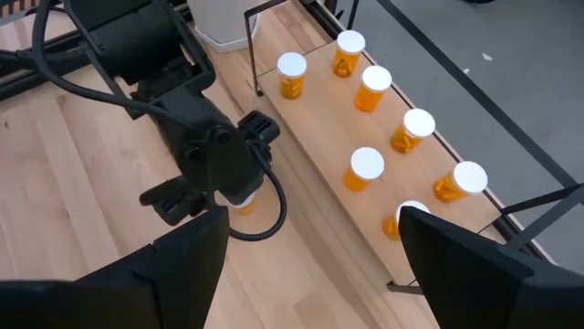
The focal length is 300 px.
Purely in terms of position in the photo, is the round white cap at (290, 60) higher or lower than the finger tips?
Higher.
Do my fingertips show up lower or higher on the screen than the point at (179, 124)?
Lower.
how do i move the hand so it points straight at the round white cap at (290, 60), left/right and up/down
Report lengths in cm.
Left 0.9 cm, then up 4.6 cm.
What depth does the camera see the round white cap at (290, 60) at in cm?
45.4 cm.
